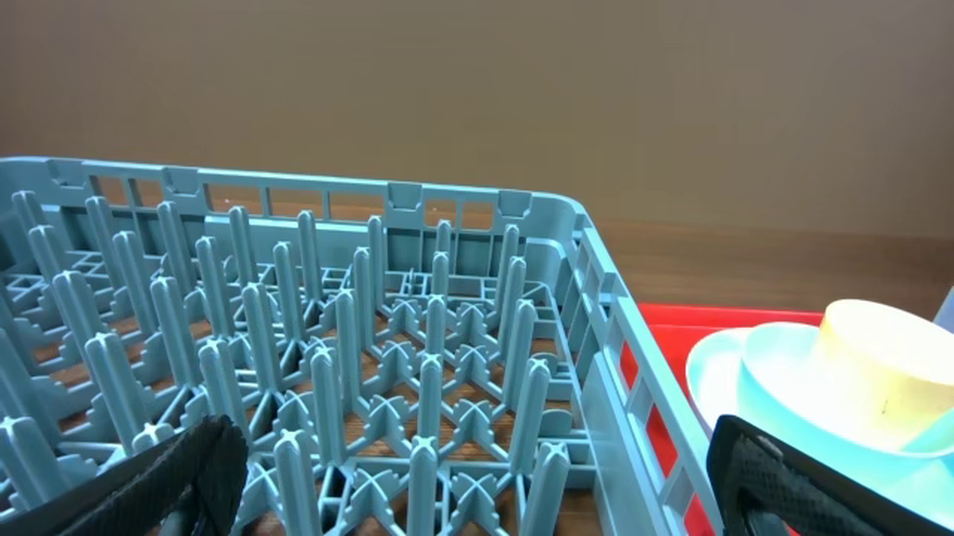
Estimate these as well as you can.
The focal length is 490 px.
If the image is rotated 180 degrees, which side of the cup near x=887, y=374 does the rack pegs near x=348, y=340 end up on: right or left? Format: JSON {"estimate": "right"}
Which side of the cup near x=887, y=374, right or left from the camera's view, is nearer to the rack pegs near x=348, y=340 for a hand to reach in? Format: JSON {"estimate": "left"}
